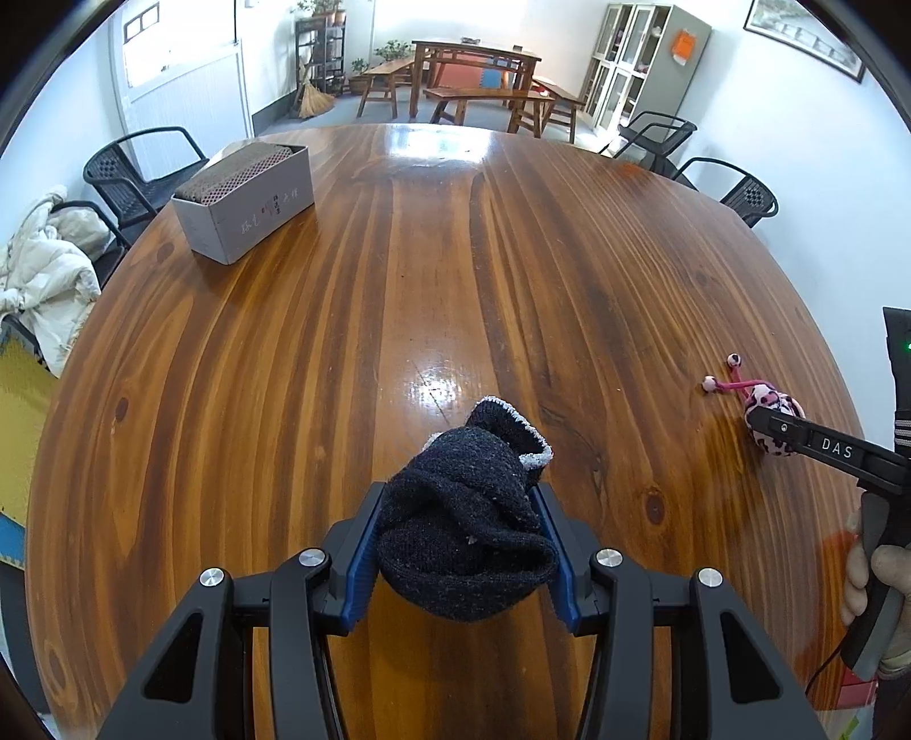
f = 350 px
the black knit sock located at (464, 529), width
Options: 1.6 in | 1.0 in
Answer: 1.6 in
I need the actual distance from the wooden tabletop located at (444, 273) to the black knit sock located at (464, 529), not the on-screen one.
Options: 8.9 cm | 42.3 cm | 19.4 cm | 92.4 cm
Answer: 19.4 cm
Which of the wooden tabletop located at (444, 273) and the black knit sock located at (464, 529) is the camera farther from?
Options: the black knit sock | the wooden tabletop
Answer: the wooden tabletop
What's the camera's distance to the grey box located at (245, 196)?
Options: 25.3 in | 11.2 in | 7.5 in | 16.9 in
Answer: 7.5 in
